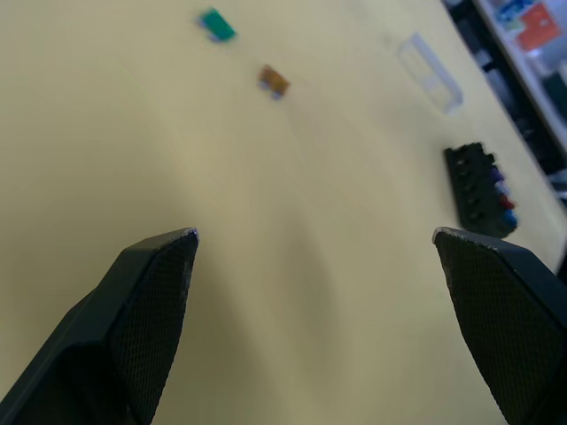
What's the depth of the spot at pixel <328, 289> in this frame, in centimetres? 17.1 cm
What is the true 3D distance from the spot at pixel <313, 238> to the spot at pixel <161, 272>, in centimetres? 11.4 cm
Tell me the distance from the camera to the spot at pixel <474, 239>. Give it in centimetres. 8.4 cm
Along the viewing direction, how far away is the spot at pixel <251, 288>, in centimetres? 14.4 cm
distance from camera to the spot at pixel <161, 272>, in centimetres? 7.4 cm
